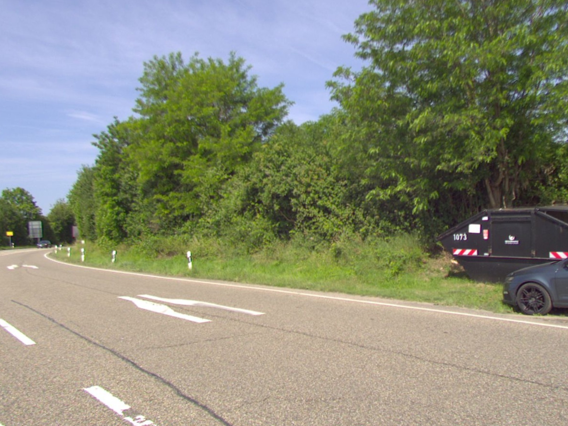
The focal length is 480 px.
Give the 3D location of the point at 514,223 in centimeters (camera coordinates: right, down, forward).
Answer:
(584, 25, 1179)

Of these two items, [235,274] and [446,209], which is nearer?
[446,209]

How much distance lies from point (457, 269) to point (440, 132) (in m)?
4.72

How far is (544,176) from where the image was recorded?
1693 centimetres

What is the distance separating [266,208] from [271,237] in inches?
63.4

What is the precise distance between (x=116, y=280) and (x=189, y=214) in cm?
1073

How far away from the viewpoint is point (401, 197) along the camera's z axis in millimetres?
18035

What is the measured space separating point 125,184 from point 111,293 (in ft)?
67.9

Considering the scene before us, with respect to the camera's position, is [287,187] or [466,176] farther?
[287,187]

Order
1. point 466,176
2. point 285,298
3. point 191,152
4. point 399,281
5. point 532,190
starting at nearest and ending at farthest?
point 285,298 < point 399,281 < point 466,176 < point 532,190 < point 191,152

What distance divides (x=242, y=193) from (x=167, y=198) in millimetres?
6583

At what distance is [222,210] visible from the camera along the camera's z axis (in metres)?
26.5

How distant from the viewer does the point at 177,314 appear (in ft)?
33.4

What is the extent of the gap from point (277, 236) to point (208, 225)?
606 centimetres

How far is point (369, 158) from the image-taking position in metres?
16.8

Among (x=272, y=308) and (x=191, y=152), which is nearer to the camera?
(x=272, y=308)

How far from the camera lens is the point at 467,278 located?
42.4ft

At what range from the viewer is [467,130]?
43.5 feet

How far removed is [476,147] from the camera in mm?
13572

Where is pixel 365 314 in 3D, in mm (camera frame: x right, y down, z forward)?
(1640, 1976, 9469)

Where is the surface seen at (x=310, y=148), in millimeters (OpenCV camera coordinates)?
(1185, -2755, 21449)

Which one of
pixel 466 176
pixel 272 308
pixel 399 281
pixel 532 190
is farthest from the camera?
pixel 532 190

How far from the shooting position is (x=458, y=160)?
1630cm
